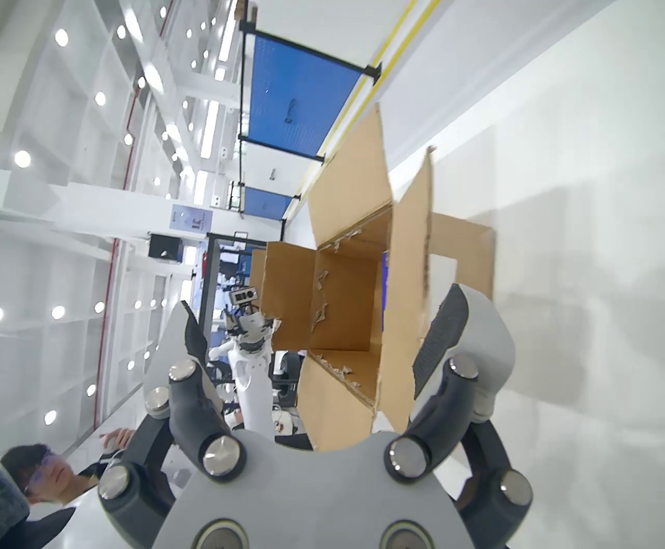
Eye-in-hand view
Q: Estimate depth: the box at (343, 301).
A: Somewhere near 60 cm.
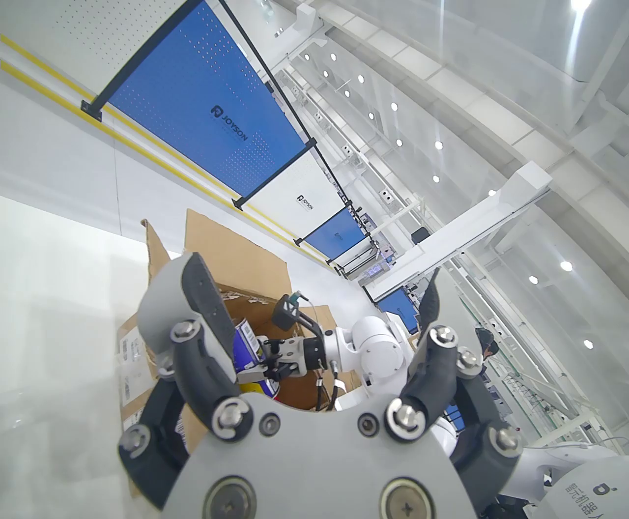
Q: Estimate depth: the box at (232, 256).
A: Somewhere near 45 cm.
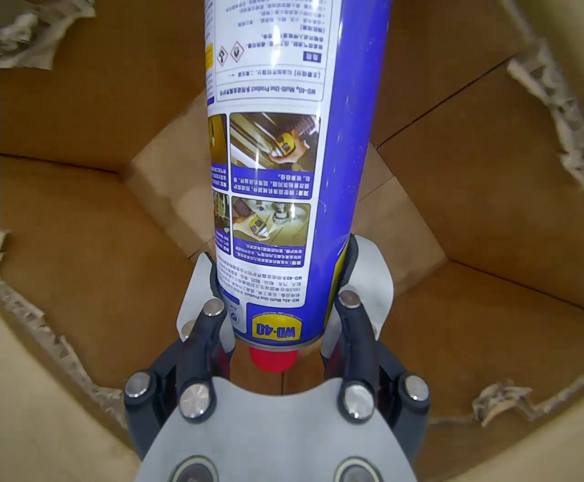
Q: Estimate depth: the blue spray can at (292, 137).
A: Somewhere near 7 cm.
